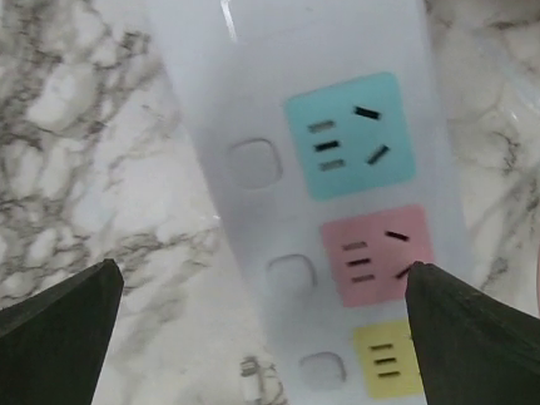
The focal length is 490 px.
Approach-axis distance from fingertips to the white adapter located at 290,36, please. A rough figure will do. 5 centimetres
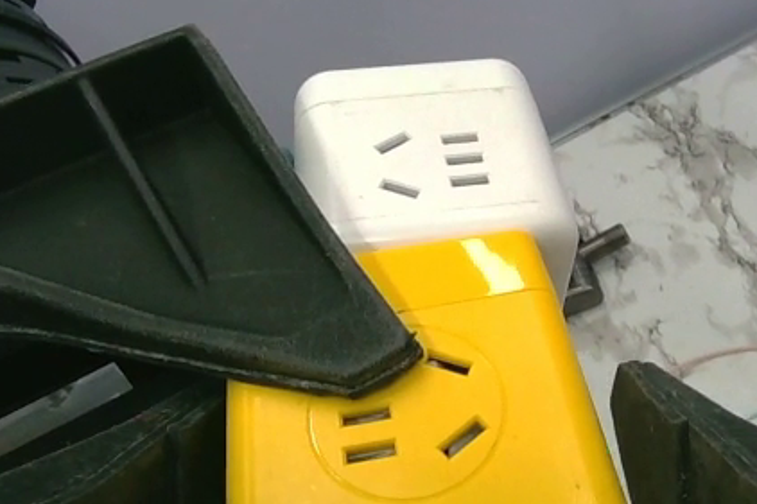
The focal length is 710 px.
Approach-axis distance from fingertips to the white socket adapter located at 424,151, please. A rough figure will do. 4 centimetres
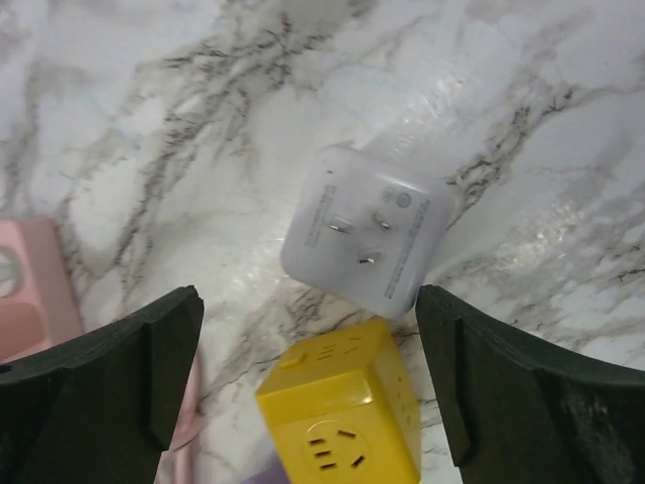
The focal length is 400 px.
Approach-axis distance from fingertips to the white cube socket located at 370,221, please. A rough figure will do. 2 centimetres
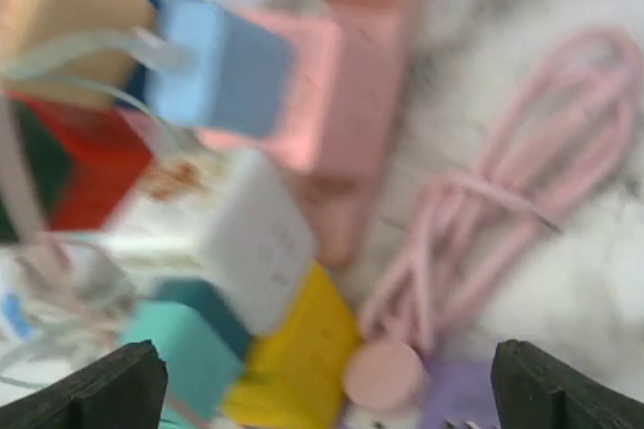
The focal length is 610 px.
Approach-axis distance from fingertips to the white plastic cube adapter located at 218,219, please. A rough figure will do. 7 centimetres
